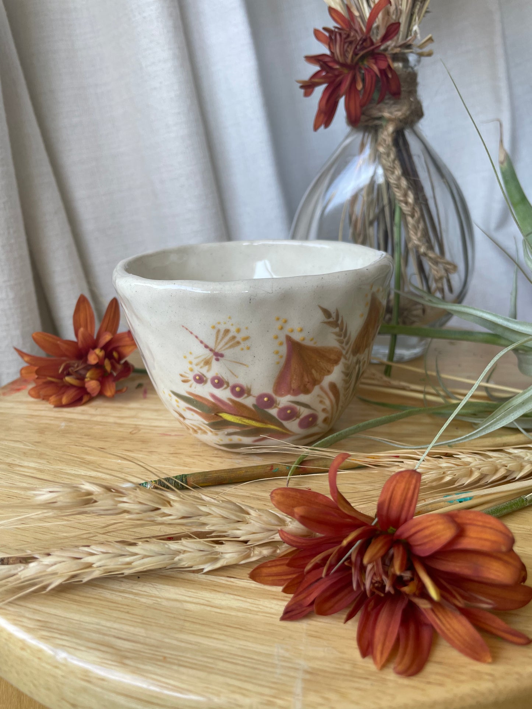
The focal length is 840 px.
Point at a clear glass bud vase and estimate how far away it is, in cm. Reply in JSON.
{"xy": [386, 226], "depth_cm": 40.3}
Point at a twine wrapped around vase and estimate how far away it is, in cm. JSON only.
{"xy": [394, 168], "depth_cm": 38.8}
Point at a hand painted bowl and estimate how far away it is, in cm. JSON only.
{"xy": [256, 332], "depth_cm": 28.4}
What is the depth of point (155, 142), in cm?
47.5
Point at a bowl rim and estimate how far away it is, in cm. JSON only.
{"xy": [255, 281], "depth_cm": 27.6}
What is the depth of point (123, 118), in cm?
48.0
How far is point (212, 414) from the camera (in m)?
0.304
